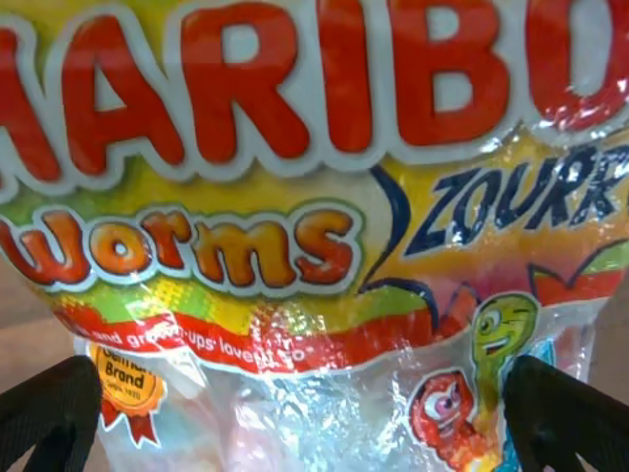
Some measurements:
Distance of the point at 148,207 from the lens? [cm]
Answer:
approx. 6.4 cm
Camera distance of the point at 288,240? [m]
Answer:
approx. 0.065 m
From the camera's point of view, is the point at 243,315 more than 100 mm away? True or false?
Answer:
false
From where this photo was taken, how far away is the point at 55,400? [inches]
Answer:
approx. 3.0 in
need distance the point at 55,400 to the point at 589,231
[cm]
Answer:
approx. 10.1 cm
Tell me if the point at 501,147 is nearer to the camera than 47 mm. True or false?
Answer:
false
